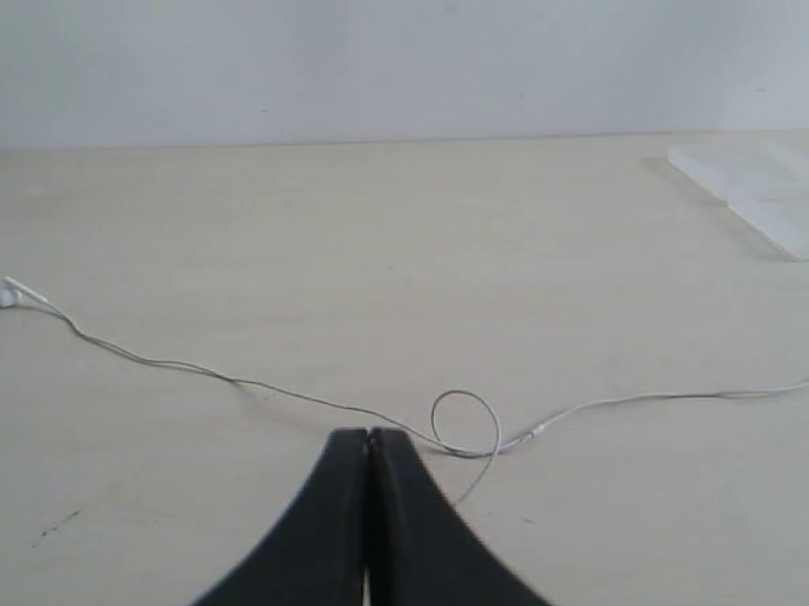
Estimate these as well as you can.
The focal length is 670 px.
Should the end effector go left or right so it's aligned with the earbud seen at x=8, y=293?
left
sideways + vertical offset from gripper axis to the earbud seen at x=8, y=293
left: 24.3cm, down: 8.6cm
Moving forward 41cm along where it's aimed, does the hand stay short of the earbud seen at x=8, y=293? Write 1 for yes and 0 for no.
0
